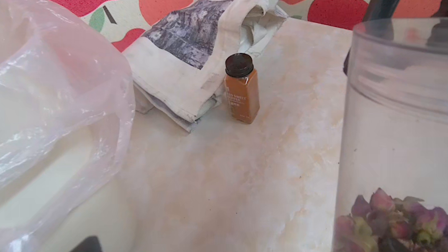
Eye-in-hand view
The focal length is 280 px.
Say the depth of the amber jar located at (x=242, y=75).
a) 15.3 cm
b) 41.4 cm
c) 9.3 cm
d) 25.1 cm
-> b) 41.4 cm
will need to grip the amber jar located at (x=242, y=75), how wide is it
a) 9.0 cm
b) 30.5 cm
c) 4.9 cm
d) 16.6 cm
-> c) 4.9 cm
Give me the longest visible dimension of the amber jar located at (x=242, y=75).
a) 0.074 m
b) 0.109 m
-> b) 0.109 m
